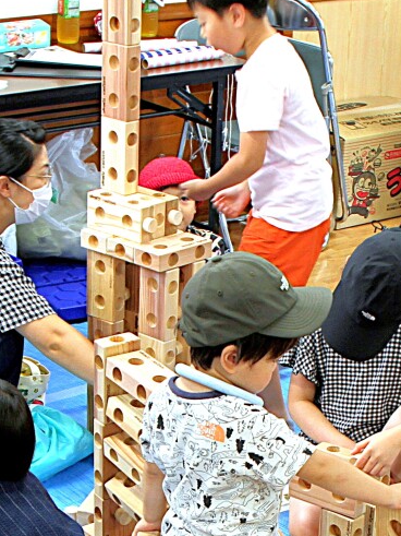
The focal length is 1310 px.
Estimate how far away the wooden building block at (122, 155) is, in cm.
324.8
